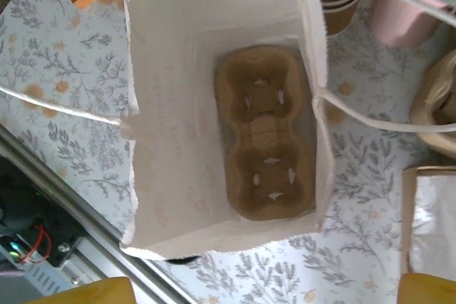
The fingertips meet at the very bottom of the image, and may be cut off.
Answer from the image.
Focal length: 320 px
Let me know the depth of the moulded brown pulp cup carrier at (261, 85). (in centimeters) Answer: About 43.1 centimetres
